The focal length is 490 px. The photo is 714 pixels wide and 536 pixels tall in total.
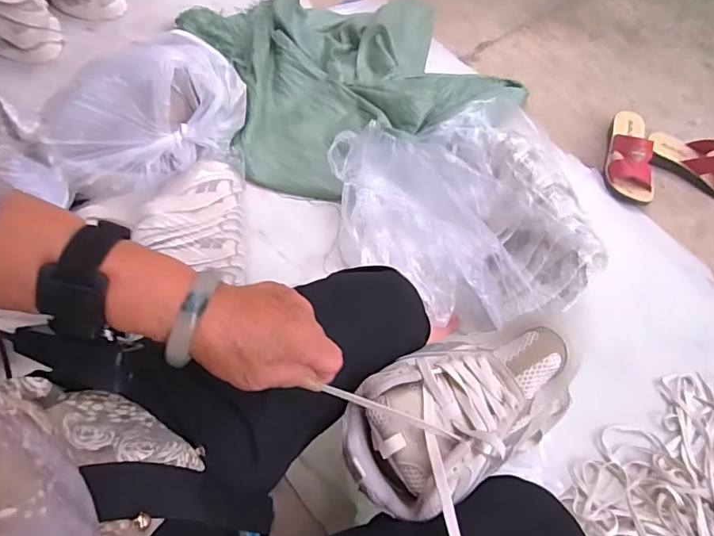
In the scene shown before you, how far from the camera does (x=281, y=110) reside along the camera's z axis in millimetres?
1115

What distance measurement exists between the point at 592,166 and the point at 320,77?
0.622 metres

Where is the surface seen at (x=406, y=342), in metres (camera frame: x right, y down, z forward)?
(0.043, 0.065, 0.424)

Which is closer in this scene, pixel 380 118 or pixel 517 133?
pixel 517 133

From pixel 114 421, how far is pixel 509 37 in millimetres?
1228

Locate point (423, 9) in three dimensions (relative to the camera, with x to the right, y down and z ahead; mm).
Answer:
(159, -618, 1170)

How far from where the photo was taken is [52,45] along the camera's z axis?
1184 millimetres

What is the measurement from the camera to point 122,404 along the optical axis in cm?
33.1

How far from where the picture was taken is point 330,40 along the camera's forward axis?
115.3cm

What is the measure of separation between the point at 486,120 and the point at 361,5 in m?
0.586

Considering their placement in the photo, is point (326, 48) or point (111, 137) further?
point (326, 48)

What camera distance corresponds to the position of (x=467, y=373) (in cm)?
38.7

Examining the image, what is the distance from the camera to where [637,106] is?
1130mm

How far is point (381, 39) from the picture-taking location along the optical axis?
110.9cm

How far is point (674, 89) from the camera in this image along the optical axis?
1160mm

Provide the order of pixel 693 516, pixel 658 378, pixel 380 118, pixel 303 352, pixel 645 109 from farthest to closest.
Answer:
pixel 645 109, pixel 380 118, pixel 658 378, pixel 693 516, pixel 303 352

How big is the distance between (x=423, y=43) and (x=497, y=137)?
44.0 cm

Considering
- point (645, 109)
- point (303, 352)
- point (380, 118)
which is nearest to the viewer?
point (303, 352)

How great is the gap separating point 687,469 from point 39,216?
867 millimetres

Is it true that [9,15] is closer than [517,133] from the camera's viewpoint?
No

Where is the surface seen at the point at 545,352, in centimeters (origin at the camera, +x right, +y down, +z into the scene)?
(14.9, 6.7, 38.6)

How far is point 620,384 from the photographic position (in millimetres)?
808

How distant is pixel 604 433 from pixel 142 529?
722 mm
